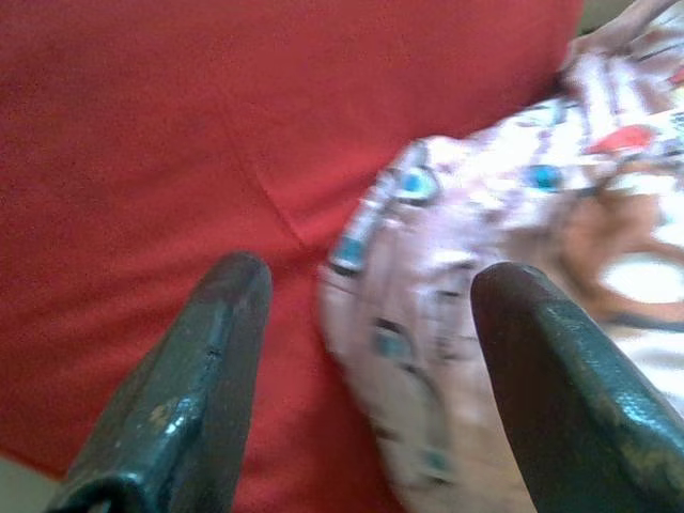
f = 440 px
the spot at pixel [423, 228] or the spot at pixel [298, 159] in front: spot at pixel [298, 159]
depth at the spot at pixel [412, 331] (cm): 43.4
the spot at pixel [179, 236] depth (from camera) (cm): 31.7
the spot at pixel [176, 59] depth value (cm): 27.2
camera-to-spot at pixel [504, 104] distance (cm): 62.5
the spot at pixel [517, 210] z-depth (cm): 42.2
